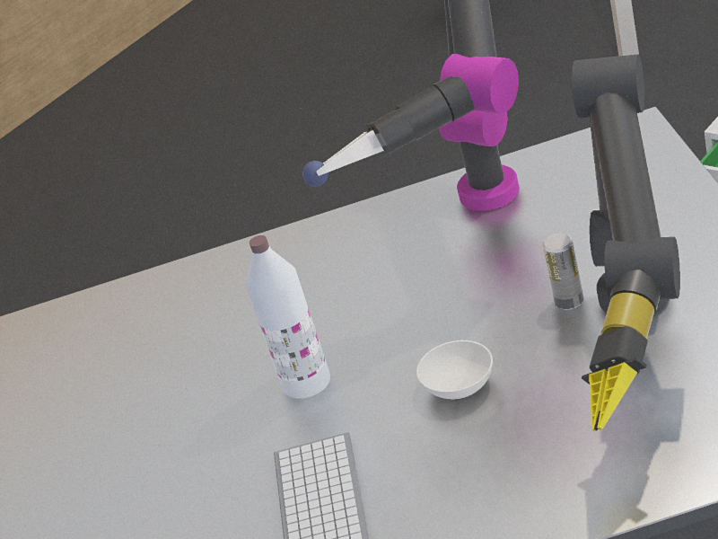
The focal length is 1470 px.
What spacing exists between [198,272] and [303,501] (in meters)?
0.758

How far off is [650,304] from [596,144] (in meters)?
0.303

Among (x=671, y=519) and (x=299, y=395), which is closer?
(x=671, y=519)

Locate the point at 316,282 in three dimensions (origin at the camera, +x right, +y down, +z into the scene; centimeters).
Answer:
(-8.2, 2.5, 282.2)

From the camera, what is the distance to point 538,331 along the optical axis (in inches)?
100.20

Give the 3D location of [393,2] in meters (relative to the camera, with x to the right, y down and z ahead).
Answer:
(0.133, -1.031, 5.668)

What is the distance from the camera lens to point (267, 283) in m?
2.419

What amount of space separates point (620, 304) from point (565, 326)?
1.116ft

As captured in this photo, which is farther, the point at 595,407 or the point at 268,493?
the point at 268,493

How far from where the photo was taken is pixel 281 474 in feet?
7.843

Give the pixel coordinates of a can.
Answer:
[563, 271]

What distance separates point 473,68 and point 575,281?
0.412 meters

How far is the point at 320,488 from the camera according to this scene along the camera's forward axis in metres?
2.339

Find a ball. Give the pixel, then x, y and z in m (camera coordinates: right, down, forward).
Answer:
(312,173), at (-0.076, -0.158, 2.424)

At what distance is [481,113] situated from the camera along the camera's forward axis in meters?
2.757

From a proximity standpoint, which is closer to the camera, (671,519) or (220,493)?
(671,519)

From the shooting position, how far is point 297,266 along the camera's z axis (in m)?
2.881

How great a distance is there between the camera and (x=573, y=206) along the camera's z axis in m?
2.820

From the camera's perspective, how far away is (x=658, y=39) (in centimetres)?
495.6
